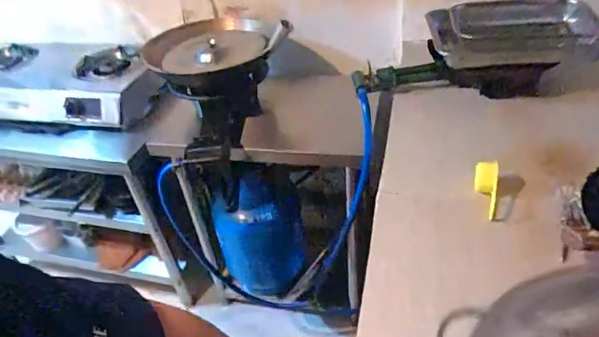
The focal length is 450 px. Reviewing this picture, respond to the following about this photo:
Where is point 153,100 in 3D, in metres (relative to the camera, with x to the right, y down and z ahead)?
(-0.458, -0.214, 1.414)

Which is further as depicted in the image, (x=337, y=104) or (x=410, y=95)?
(x=337, y=104)

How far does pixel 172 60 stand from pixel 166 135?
1.063 feet

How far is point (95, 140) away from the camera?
1357 millimetres

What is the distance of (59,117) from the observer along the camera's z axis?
1.378m

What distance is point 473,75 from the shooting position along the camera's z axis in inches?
39.55

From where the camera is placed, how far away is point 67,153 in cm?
136.4

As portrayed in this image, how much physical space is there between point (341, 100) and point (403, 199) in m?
0.779

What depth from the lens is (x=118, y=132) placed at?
1.356m

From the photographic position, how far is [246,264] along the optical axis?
1.452 meters

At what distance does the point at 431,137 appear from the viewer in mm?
1067

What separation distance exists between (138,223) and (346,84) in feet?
2.735

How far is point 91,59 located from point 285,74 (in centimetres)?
63.5

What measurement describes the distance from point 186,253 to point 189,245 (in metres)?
0.038

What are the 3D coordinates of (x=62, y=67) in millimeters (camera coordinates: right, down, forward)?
(-796, -338, 1511)

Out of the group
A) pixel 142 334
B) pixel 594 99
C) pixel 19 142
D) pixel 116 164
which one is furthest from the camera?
pixel 19 142

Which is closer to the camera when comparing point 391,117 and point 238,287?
point 391,117

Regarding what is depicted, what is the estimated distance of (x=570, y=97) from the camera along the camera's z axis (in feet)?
3.158

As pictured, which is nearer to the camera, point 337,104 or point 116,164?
point 116,164

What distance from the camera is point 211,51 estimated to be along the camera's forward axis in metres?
1.236

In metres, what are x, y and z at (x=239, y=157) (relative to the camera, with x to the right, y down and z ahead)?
(-0.159, -0.028, 1.186)

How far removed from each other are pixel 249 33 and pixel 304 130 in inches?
18.65

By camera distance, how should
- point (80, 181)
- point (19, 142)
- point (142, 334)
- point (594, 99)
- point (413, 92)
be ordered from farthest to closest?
point (80, 181) → point (19, 142) → point (413, 92) → point (594, 99) → point (142, 334)
